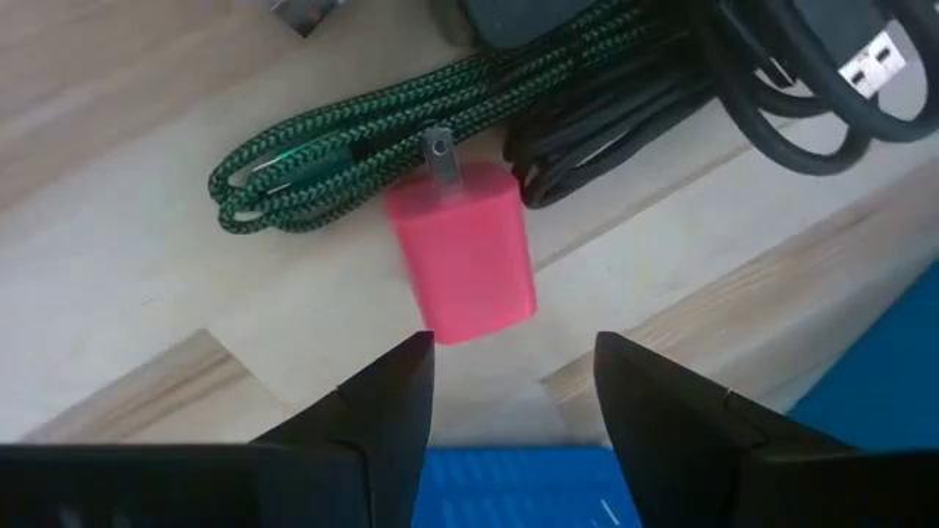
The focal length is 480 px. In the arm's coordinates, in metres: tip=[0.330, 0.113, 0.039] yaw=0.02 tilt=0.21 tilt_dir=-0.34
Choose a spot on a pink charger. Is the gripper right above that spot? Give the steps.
Pink charger: at (461, 257)
Spot straight below the gripper: (496, 308)
Error right in the picture ≈ -0.010 m
Error up in the picture ≈ 0.015 m
Picture right, in the arm's axes = (cos(yaw), sin(yaw)) = (cos(0.02), sin(0.02)) = (1.000, 0.020)
Picture up, in the arm's axes = (-sin(yaw), cos(yaw)) = (-0.020, 1.000)
Move = error right · picture right + error up · picture up = -0.010 · (1.000, 0.020) + 0.015 · (-0.020, 1.000) = (-0.010, 0.015) m
New position = tip + move = (0.330, 0.113) + (-0.010, 0.015) = (0.320, 0.128) m
Length of the move = √((-0.010)² + 0.015²) = 0.018 m
Lined up (within 0.02 m)? 0.018 < 0.02, so yes
